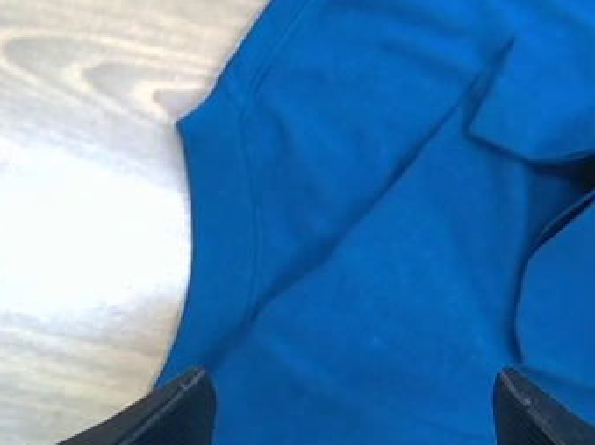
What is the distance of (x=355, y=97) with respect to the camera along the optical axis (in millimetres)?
266

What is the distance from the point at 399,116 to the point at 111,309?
5.04 inches

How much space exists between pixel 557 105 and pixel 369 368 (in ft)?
0.43

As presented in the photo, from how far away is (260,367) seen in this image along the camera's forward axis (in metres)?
0.24

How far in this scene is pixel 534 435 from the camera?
0.10m

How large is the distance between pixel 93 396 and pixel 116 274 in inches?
1.68

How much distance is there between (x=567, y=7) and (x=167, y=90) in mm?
168

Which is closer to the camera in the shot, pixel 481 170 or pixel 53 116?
pixel 53 116

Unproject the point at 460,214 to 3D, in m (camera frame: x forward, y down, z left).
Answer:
(0.266, -0.003, -0.064)

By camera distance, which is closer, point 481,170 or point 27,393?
point 27,393

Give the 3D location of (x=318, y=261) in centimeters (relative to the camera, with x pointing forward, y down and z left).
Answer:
(25.6, 1.5, -0.8)

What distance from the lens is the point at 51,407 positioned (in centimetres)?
23.6

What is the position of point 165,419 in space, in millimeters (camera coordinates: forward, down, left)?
(117, 34, 22)

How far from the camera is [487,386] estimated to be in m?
0.26

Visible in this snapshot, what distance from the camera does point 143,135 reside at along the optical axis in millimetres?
253

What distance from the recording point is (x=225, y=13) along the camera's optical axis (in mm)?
264

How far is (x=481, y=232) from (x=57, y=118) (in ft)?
0.52

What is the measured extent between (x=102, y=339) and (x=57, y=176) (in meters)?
0.06

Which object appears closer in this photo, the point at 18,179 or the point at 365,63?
the point at 18,179

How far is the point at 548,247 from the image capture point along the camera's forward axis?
27.1 centimetres

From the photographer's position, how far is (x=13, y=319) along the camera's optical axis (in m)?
0.24
